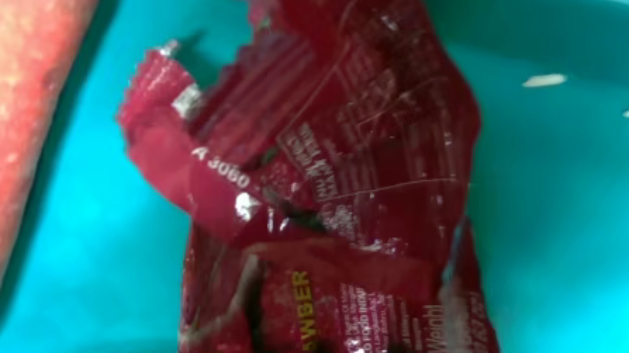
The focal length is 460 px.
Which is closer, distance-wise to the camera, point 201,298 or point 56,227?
point 201,298

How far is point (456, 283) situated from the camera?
78 mm

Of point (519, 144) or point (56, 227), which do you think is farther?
point (56, 227)

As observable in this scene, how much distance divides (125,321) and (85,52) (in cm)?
7.0

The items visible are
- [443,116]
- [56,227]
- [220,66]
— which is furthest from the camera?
[56,227]

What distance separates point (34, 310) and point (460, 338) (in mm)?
118

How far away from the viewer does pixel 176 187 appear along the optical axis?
8.7 centimetres

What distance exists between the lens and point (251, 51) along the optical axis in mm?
86

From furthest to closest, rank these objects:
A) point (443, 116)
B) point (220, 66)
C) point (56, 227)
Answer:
point (56, 227) → point (220, 66) → point (443, 116)

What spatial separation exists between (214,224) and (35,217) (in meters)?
0.065

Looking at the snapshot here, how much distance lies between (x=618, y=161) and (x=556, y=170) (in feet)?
0.040

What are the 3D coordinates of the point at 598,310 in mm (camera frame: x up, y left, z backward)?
(-30, -65, -97)

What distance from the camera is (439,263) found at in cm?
7.7

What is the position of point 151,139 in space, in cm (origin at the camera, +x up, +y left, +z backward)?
(0.7, 3.0, -8.9)

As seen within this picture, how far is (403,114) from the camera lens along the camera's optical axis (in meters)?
0.075

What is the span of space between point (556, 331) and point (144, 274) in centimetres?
10.3

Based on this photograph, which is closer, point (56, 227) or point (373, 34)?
point (373, 34)

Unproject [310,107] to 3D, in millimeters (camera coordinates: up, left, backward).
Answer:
(12, 0, -78)

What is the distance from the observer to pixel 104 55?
0.105 meters

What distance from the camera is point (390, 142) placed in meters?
0.075

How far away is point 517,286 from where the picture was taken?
0.326ft

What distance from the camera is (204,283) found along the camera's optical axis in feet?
0.282

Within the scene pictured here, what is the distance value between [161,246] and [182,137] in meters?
0.042
